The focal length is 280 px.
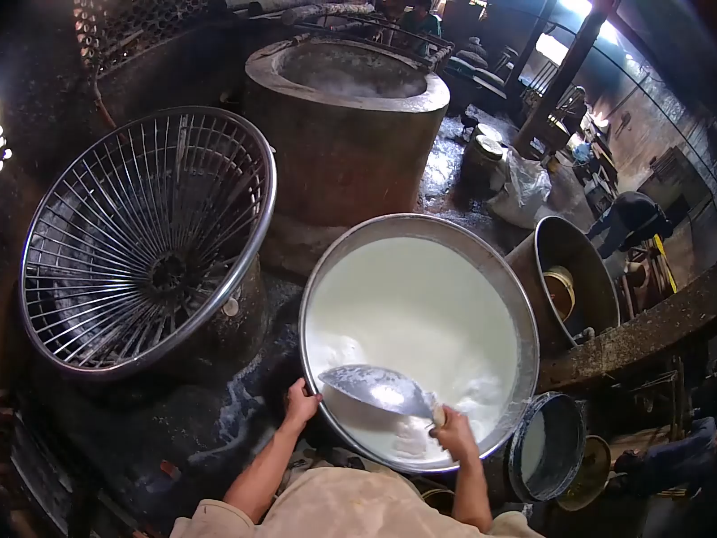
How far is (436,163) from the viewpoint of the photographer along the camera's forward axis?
2.32 m

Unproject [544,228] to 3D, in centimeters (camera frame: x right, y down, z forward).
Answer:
(179.8, -39.2, 221.1)

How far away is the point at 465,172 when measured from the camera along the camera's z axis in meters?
2.23

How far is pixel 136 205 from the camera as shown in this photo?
29.61 inches

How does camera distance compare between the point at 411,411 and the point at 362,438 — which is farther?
the point at 362,438

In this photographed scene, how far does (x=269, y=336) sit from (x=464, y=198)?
5.976 feet

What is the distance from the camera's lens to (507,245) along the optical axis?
1823mm

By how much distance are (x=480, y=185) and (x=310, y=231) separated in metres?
1.60

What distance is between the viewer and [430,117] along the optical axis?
1.12 m

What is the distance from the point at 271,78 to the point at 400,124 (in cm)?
60.9

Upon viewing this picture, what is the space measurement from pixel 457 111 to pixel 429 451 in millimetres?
3425

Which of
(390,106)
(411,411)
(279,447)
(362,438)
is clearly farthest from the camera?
(390,106)

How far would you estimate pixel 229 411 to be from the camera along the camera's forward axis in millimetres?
1108

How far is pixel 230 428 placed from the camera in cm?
106.1

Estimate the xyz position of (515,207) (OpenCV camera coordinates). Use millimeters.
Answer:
(1330, -518, 2035)

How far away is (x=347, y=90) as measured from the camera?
109.9 cm

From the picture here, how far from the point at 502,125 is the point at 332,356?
426.8 centimetres

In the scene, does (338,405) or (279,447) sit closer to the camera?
(279,447)

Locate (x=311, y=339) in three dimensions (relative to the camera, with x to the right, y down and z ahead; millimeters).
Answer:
(-129, 196, 746)

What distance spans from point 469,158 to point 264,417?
250.0 cm

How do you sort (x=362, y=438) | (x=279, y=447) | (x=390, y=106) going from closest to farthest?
(x=279, y=447) → (x=362, y=438) → (x=390, y=106)

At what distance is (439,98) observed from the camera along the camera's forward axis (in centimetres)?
119.4

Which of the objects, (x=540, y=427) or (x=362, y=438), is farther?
(x=540, y=427)
